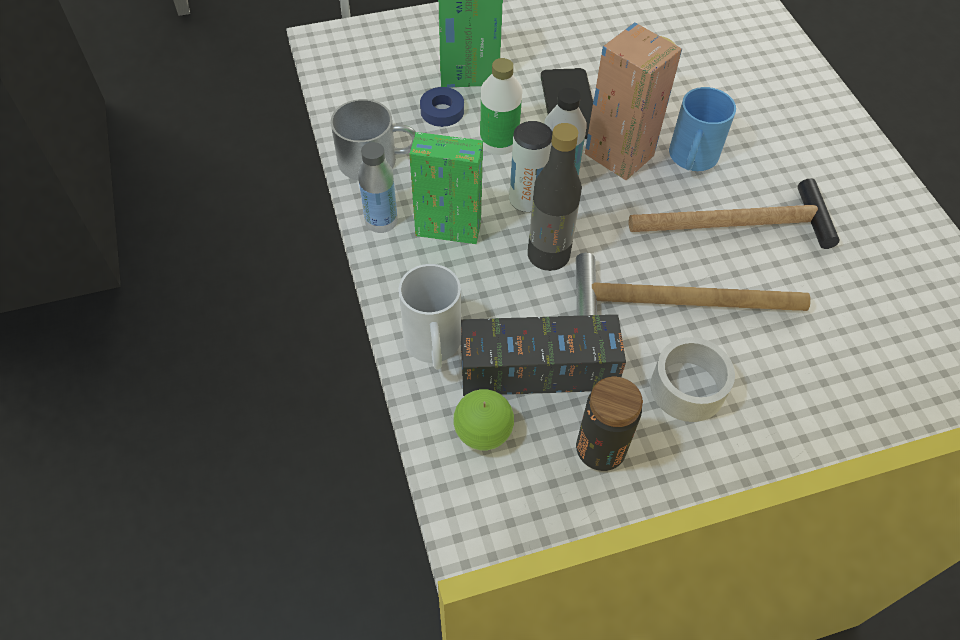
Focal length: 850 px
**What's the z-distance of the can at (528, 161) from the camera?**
1134 mm.

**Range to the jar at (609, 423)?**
904 mm.

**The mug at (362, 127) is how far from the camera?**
1276 mm.

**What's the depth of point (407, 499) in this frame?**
1902 mm.

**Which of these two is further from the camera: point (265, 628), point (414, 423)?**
Point (265, 628).

